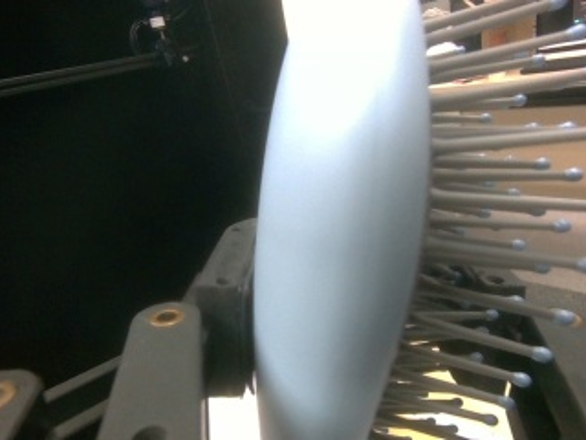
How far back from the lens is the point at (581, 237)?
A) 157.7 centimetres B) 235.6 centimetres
A) 157.7 centimetres
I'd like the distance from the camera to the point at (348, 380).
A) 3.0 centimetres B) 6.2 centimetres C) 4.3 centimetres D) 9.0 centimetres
B) 6.2 centimetres
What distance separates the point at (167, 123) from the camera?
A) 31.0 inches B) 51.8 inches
B) 51.8 inches
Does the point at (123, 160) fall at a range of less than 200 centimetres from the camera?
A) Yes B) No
A) Yes
